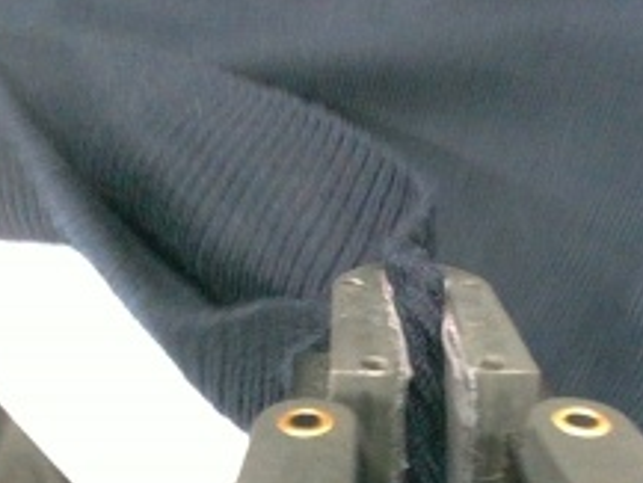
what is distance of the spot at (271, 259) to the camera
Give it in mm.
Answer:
166
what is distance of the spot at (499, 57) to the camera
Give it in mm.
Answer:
184
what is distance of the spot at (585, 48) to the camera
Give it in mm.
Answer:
177
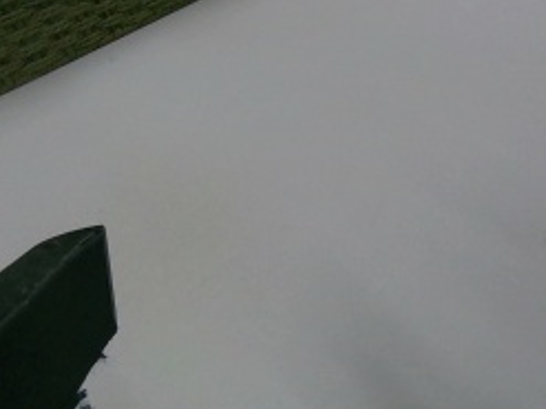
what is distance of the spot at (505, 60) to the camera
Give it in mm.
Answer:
282
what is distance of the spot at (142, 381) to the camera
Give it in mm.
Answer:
187
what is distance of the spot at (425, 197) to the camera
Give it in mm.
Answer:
220
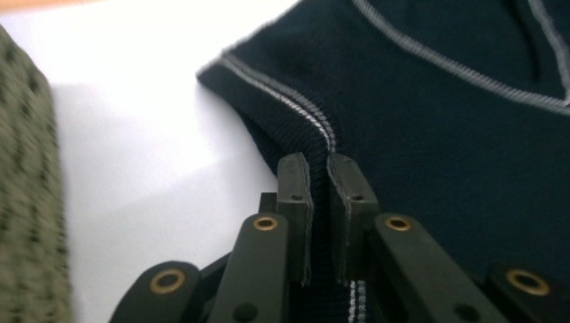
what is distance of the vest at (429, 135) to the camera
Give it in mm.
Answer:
157
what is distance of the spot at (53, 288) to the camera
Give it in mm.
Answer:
98
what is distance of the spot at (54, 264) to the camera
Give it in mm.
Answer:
103
